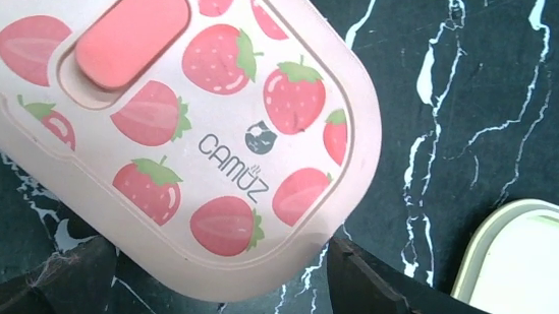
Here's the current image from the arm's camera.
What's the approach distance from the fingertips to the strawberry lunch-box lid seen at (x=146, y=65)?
1.3 inches
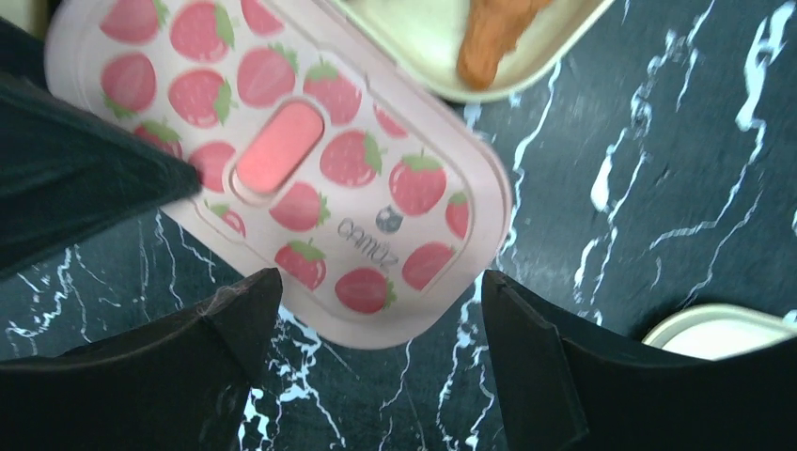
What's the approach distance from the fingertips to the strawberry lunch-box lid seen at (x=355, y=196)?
1.2 inches
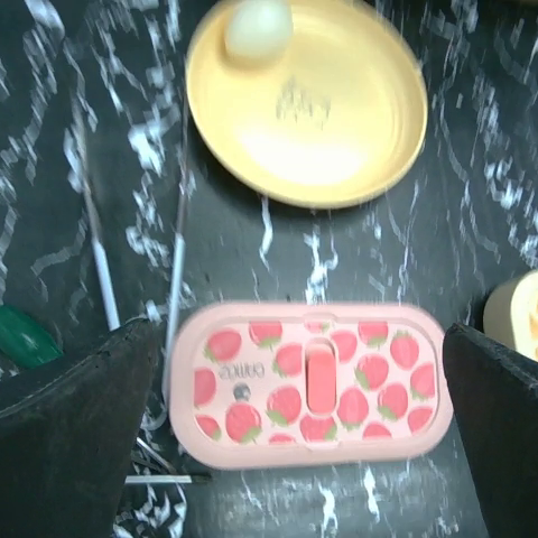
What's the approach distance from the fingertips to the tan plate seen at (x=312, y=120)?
11.0 inches
